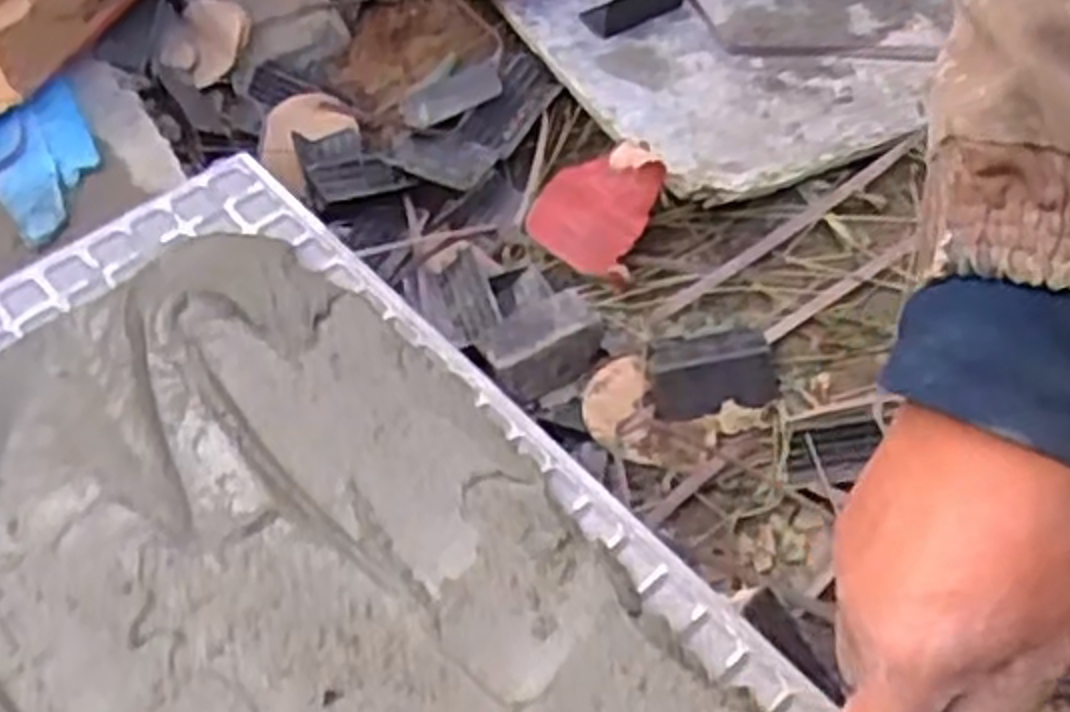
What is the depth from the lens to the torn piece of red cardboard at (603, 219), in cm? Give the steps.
Edge pixels: (634, 146), (558, 261)
True size across the line of sight ≈ 10.2 cm
Size in the image = √((634 - 558)² + (261 - 146)²) = 138 px
Focal length ≈ 1200 px
Distance = focal length · true size / size in the image = 1200 · 10.2 / 138 = 88.7 cm
